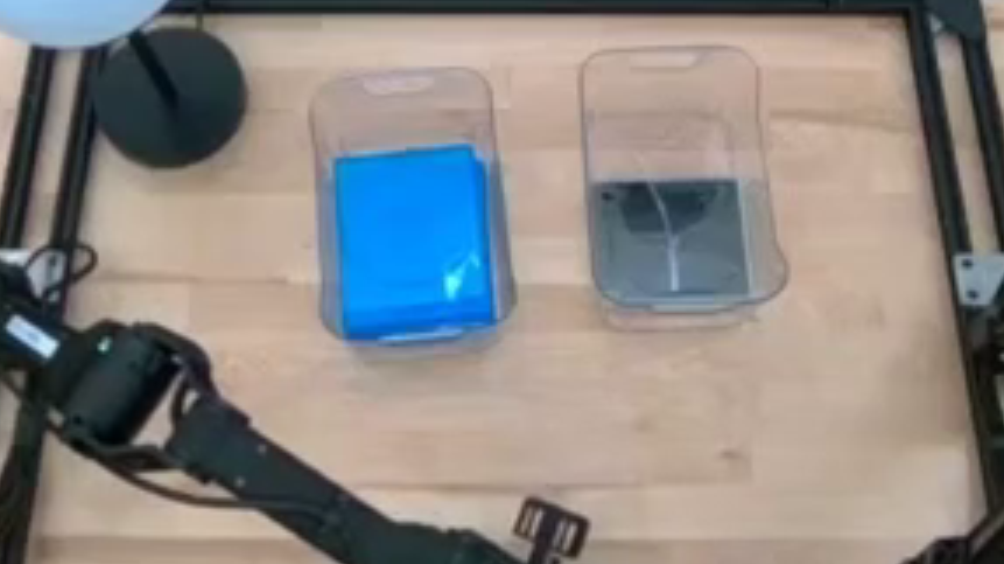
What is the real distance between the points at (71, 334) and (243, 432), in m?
0.18
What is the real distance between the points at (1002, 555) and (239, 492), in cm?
48.0
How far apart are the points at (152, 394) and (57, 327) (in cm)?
12.2
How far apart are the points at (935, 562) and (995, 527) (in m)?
0.06
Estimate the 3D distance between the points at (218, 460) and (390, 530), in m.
0.12
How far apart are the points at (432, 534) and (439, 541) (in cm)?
0.6
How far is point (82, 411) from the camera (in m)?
0.71
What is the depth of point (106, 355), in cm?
72.4
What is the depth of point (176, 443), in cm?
68.0
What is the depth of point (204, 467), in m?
0.68
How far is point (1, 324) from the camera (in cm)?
85.7
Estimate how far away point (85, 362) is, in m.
0.73
